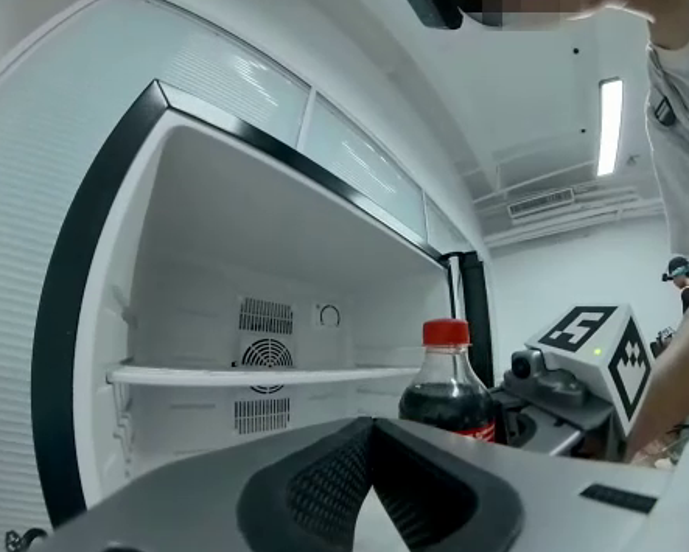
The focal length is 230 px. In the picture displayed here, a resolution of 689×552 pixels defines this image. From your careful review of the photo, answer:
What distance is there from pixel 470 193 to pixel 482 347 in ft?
10.66

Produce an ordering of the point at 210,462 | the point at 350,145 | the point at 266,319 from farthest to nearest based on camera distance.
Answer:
the point at 350,145 > the point at 266,319 > the point at 210,462

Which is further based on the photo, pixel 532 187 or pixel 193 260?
pixel 532 187

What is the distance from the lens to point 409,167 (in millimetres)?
1626

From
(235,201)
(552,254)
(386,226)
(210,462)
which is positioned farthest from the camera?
(552,254)

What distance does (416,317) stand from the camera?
356 mm

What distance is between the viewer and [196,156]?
14.6 cm

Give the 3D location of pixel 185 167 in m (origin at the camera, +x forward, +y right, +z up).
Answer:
(0.151, -0.114, 0.080)

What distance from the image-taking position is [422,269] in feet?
1.12

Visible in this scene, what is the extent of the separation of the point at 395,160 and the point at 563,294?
9.178 feet

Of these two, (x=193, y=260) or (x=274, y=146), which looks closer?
(x=274, y=146)

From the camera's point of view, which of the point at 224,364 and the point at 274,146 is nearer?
the point at 274,146

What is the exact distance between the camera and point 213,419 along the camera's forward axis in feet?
0.84

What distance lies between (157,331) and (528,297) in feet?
11.70

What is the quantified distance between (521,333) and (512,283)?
71.8cm

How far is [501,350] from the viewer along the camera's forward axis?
8.422 ft

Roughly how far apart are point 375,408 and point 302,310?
0.706 ft

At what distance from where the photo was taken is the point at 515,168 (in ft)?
7.80

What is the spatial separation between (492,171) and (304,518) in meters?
3.35

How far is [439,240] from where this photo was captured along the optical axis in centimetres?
176.1

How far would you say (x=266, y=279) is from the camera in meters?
0.36

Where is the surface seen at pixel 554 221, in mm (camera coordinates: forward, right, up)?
(2334, 2638, 802)

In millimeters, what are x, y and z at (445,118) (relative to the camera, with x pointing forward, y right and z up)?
(2074, 967, 1631)
